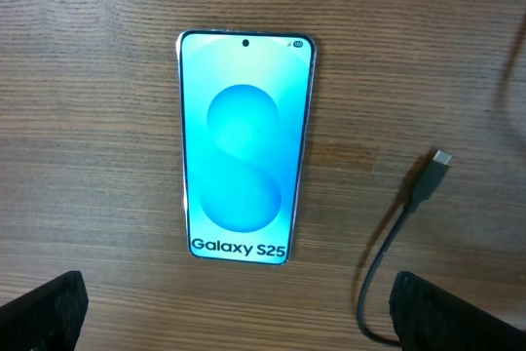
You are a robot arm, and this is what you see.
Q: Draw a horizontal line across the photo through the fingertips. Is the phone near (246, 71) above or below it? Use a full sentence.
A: The phone near (246, 71) appears above the fingertips in the photo.
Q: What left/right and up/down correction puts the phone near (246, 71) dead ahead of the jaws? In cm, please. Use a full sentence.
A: Relative to where the gripper currently aims, the phone lies 0.3 cm right and 4.9 cm up.
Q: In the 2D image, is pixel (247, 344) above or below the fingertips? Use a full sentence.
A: Pixel (247, 344) appears below the fingertips in the 2D image.
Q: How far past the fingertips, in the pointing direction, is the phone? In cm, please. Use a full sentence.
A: The approach depth from the fingertips to the phone is about 10.2 cm.
